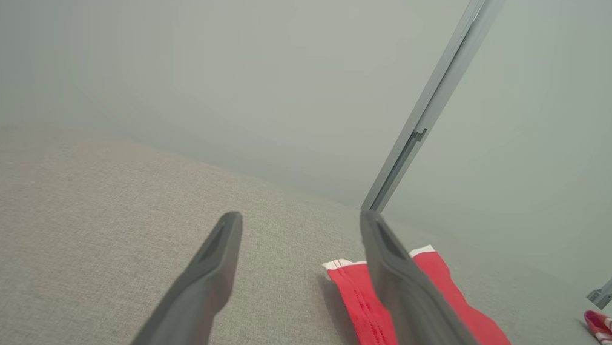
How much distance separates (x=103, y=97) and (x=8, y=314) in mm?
558

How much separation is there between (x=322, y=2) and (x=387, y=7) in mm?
133

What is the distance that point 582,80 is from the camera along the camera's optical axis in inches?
27.11

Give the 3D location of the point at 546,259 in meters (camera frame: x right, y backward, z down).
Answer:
(0.748, -0.905, 0.271)

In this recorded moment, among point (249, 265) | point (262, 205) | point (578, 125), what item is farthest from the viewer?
point (578, 125)

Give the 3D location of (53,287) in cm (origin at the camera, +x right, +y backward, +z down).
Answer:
(-16.8, -19.1, 7.6)

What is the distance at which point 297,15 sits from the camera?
59.0 centimetres

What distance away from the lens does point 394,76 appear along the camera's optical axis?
26.02 inches

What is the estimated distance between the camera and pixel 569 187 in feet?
2.636

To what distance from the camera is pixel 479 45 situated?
0.654 metres

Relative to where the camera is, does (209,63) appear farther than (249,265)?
Yes

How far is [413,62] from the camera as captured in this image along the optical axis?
65.3 centimetres

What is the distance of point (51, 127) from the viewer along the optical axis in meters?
0.394

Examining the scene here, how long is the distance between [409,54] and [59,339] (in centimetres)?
69.6

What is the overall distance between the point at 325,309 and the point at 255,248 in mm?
88

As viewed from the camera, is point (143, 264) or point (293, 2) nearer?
point (143, 264)

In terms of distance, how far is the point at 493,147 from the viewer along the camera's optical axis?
751 mm

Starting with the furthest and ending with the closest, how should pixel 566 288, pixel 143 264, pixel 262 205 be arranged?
pixel 566 288 → pixel 262 205 → pixel 143 264

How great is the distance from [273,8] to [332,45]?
0.135 m

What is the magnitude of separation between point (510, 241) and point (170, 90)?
996 millimetres

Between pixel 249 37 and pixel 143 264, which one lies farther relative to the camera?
pixel 249 37

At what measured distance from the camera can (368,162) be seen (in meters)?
0.744

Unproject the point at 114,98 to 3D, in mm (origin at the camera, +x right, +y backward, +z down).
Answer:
(-398, -612, -153)
